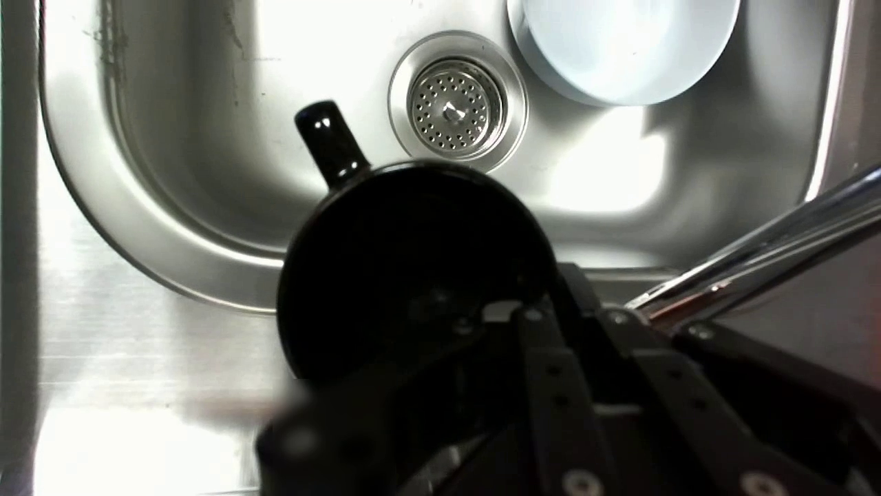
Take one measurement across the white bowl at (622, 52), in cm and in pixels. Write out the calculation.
Physical span ≈ 15.6 cm
Edges: (522, 53), (722, 53)
Span in pixels = 722 − 522 = 200 px
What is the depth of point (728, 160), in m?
0.42
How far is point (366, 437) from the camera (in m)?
0.09
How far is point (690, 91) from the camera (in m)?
0.45
